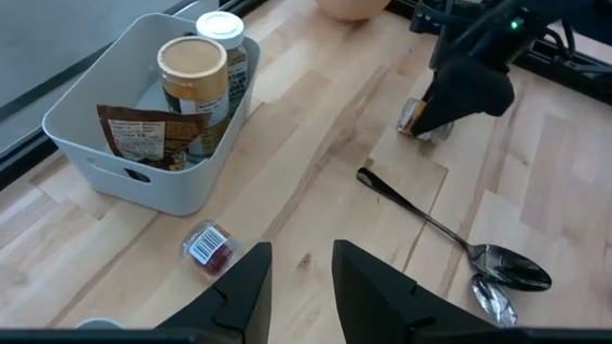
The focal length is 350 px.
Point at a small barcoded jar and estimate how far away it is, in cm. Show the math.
Position in the image: (209, 245)
Opposite edges: (195, 267), (225, 231)
Span in the image = √((225 − 195)² + (267 − 231)²) = 47 px
Actual span ≈ 3.8 cm
Distance = focal length × actual span / span in the image = 350 × 3.8 / 47 = 28.3 cm
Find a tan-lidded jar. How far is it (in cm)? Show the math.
Position in the image: (193, 56)
Opposite edges: (168, 103), (227, 91)
Span in the image = √((227 − 168)² + (103 − 91)²) = 60 px
Actual span ≈ 5.2 cm
Distance = focal length × actual span / span in the image = 350 × 5.2 / 60 = 30.3 cm
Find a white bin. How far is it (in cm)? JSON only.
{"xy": [121, 82], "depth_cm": 36.5}
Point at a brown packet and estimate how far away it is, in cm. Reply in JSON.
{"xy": [150, 135], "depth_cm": 27.6}
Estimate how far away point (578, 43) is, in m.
0.58
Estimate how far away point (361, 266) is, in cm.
8.4
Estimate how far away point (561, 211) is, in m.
0.39
